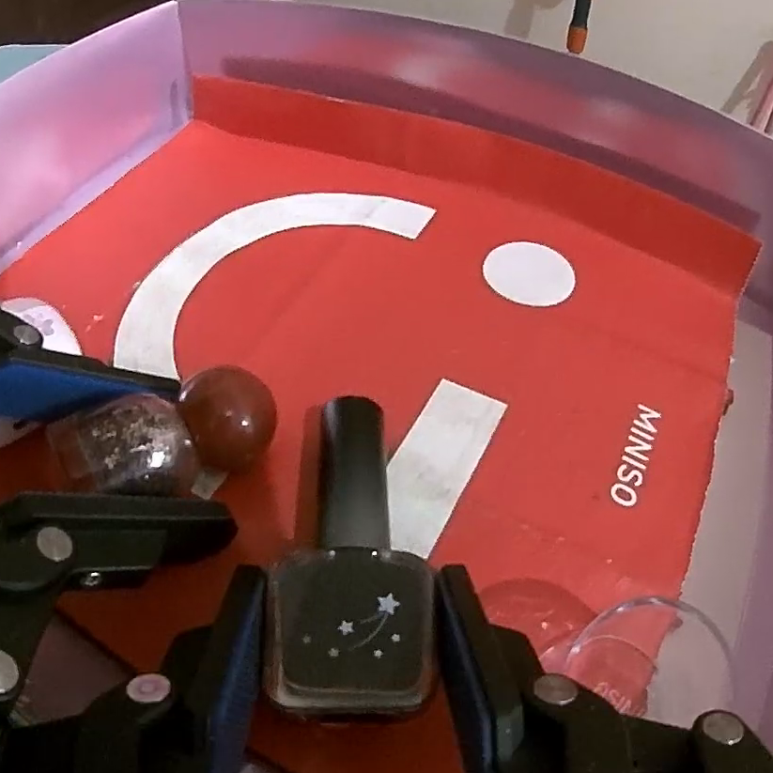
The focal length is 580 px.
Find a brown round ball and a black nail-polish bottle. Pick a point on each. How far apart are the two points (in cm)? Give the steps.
Brown round ball: pixel (227, 418), depth ≈ 13.2 cm
Black nail-polish bottle: pixel (352, 640), depth ≈ 10.2 cm
Gap across the image ≈ 5.1 cm
Depth gap = 13.2 - 10.2 = 3.0 cm
Straight-line distance = sqrt(gap across the image^2 + depth gap^2) = sqrt(5.1^2 + 3.0^2) = 5.9 cm
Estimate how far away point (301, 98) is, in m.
0.212
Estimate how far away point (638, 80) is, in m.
0.150
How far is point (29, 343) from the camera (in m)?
0.120
